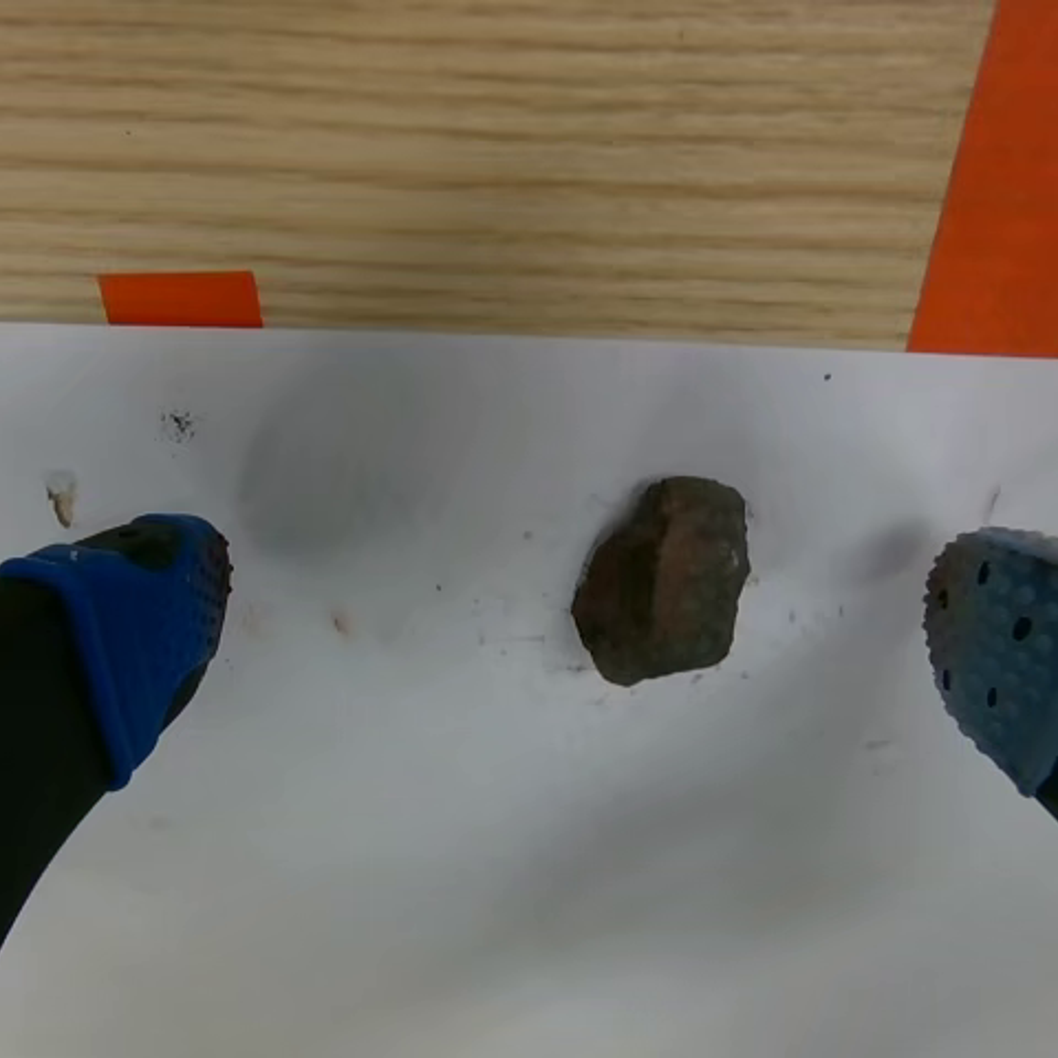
<question>For the stone, is its width over 4 cm?</question>
<answer>No.</answer>
<question>Which is further off, the white sheet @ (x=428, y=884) or the stone? Answer in a sentence.</question>
<answer>Of the white sheet and the stone, the more distant from the viewpoint is the white sheet.</answer>
<question>How much distance lies between the white sheet and the stone @ (x=660, y=578), point to point? Answer in a sentence.</question>
<answer>The real-world distance between the white sheet and the stone is approximately 8.1 cm.</answer>
